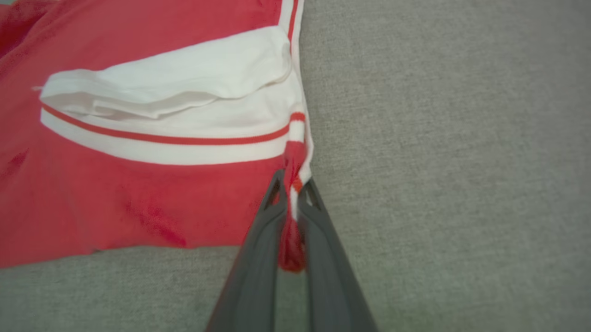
is the spot at pixel 162,41 nearer to camera compared to the spot at pixel 473,220
(yes/no)
Answer: no
Give me the depth of the spot at pixel 44,207.
Answer: about 11.2 cm
Report the depth value at the spot at pixel 226,180.
Answer: about 10.8 cm
Tell me how far into the scene the spot at pixel 529,220 sits, measured from the camera.
Answer: about 9.8 cm
Guess how far the spot at pixel 92,178 is from the lens.
Answer: about 11.1 cm
Let me know whether the spot at pixel 513,210 is farther from the camera than 4 cm. (yes/no)
Answer: yes
